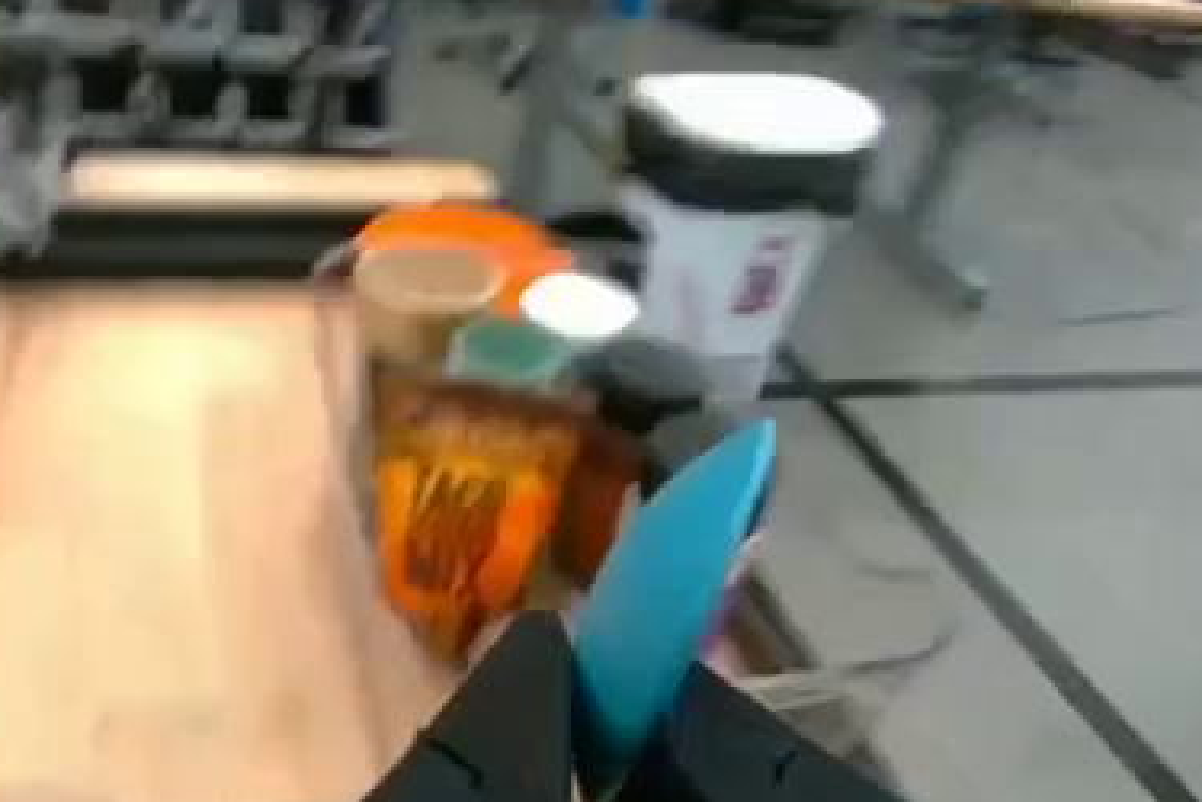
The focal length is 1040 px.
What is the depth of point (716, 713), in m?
0.080
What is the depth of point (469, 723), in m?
0.078
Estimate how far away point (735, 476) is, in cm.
8.9
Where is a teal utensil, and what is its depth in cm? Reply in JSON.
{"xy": [665, 582], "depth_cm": 8.7}
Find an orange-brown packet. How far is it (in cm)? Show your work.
Location: (479, 441)
Opposite edges: (378, 504), (545, 534)
Span in the image = √((545 − 378)² + (534 − 504)²) = 170 px
Real span ≈ 5.9 cm
Distance from the camera = focal length × real span ÷ span in the image = 1040 × 5.9 ÷ 170 = 36.1 cm
